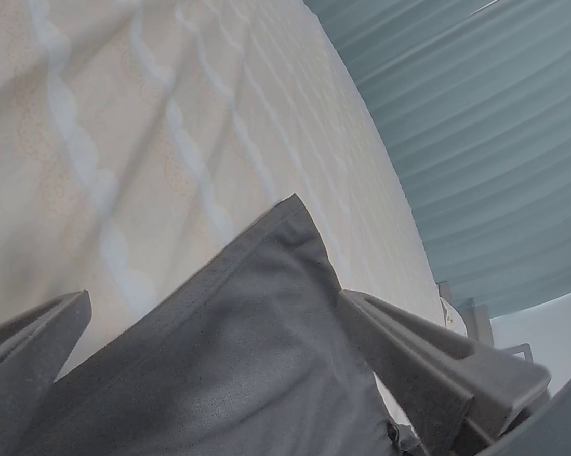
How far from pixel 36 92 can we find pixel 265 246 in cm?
17.8

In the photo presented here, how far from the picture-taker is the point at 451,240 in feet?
4.970

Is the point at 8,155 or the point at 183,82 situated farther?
the point at 183,82

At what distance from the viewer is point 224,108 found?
213 millimetres

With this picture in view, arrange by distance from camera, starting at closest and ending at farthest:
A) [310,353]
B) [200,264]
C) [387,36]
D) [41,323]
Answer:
[41,323] → [200,264] → [310,353] → [387,36]

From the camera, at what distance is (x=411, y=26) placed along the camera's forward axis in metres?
1.077

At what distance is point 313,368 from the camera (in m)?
0.231

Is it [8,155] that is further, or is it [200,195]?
[200,195]

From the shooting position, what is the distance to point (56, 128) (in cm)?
9.3

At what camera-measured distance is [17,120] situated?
0.075 meters

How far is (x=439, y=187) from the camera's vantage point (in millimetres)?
1405

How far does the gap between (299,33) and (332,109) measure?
22.7 centimetres

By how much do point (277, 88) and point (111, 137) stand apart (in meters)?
0.260

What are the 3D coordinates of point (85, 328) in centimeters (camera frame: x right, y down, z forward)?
(-8.2, 4.9, 9.6)

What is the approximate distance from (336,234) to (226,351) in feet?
0.745

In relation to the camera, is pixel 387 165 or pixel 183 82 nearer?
pixel 183 82

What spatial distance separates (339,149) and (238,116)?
11.17 inches

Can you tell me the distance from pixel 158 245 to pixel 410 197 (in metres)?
1.553

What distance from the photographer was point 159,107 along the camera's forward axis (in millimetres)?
148

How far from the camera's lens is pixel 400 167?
4.677ft

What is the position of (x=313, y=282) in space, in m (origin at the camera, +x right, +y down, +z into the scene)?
(0.027, 0.051, 0.261)

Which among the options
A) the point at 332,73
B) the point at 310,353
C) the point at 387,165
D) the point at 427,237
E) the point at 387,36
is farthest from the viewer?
the point at 427,237

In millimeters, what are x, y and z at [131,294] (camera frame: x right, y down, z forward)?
(-71, 35, 117)
